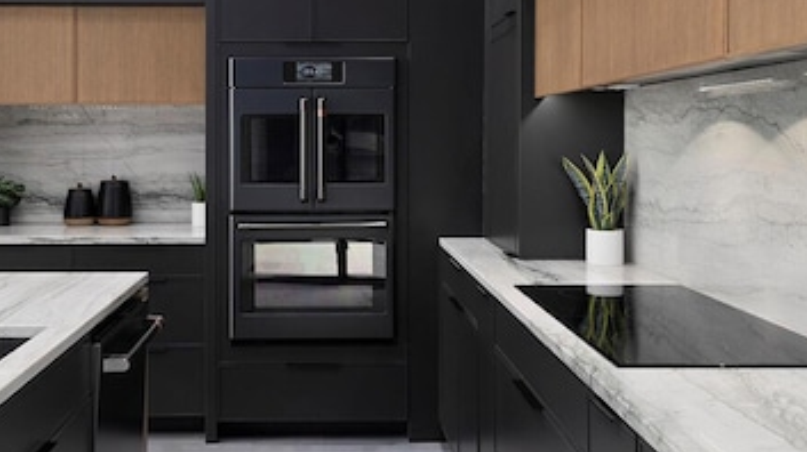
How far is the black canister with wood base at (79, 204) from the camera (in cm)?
429.7
